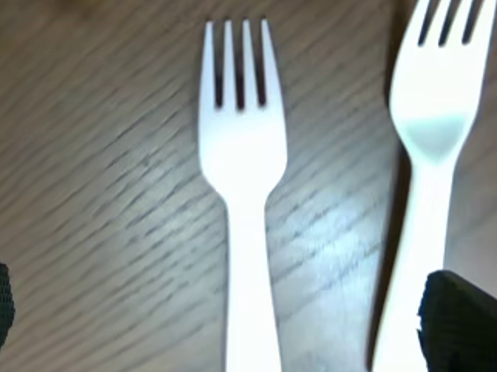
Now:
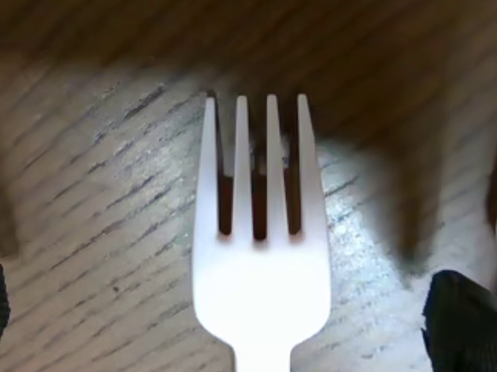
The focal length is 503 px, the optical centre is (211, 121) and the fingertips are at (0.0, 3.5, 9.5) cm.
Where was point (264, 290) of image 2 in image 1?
[244, 144]
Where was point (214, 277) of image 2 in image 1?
[213, 142]
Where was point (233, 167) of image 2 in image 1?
[223, 68]
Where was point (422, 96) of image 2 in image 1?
[334, 19]
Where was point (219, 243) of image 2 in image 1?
[216, 111]
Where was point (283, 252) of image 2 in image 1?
[255, 114]
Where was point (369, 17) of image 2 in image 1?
out of view
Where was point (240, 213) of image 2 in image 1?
[228, 92]
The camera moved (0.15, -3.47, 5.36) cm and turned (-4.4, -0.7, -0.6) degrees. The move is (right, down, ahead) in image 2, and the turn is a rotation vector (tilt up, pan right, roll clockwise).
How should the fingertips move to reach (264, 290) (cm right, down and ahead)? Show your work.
Match in image 1: (244, 144)
Lens distortion: small
Without the rotation = (244, 144) rotated by (4.4, 0.7, 0.6) degrees = (250, 106)
Disparity in y = 106 - 290 = -184 px
Pixels from centre = 106 - 121 = -15 px
Depth = (focal length · move down - pixels from centre · move ahead) / disparity = (503 · (-3.47) - (-15) · 5.36) / (-184) = (-1745.41 - (-80.4)) / (-184) = -1665.01 / (-184) = 9.0 cm
Right of the camera = (x - centre x) · depth / focal length = (264 - 211) · 9.0 / 503 = 0.9 cm
Down from the camera = (y - centre y) · depth / focal length = (290 - 121) · 9.0 / 503 = 3.0 cm
From the fingertips = (right, down, depth) - fingertips = (0.9, 3.0, 9.0) - (0.0, 3.5, 9.5) = (0.9, -0.5, -0.5) cm
Is that point where the fingertips would close? yes
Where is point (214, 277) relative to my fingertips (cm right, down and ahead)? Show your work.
Match in image 1: (213, 142)
Lens distortion: small
Without the rotation = (213, 142) rotated by (4.4, 0.7, 0.6) degrees = (219, 103)
Disparity in y = 103 - 277 = -174 px
Pixels from centre = 103 - 121 = -18 px
Depth = (focal length · move down - pixels from centre · move ahead) / disparity = (503 · (-3.47) - (-18) · 5.36) / (-174) = (-1745.41 - (-96.48)) / (-174) = -1648.93 / (-174) = 9.5 cm
Right of the camera = (x - centre x) · depth / focal length = (214 - 211) · 9.5 / 503 = 0.1 cm
Down from the camera = (y - centre y) · depth / focal length = (277 - 121) · 9.5 / 503 = 2.9 cm
From the fingertips = (right, down, depth) - fingertips = (0.1, 2.9, 9.5) - (0.0, 3.5, 9.5) = (0.1, -0.6, 0.0) cm
Is that point where the fingertips would close? yes
